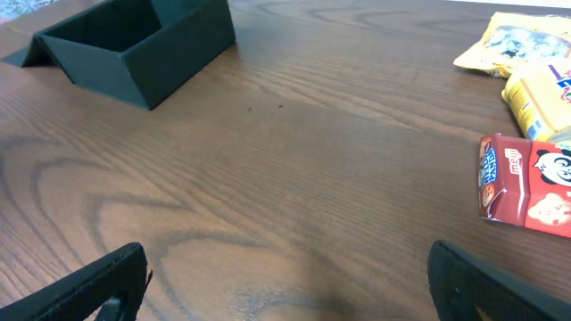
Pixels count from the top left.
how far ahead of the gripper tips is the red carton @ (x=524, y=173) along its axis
about 10.9 centimetres
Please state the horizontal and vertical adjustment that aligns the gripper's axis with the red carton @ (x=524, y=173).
right: 17.0 centimetres, down: 2.2 centimetres
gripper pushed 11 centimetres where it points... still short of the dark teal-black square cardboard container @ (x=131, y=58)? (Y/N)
Y
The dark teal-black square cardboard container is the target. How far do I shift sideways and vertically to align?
left: 17.6 centimetres, up: 4.0 centimetres
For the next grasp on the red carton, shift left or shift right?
right
